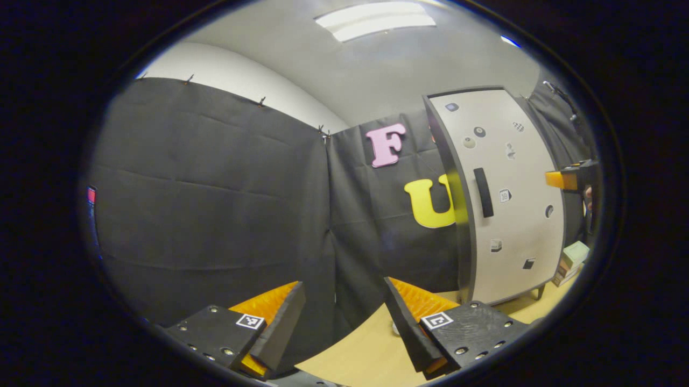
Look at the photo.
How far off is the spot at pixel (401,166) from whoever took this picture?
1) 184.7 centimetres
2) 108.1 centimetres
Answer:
2
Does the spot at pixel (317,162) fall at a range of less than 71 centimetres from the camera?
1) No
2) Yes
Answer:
1
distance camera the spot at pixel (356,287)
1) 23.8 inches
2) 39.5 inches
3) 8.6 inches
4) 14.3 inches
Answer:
2
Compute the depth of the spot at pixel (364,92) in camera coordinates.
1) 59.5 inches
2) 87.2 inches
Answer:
2
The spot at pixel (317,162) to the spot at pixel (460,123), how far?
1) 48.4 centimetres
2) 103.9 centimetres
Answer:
2
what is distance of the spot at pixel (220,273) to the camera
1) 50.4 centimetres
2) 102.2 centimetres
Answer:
1
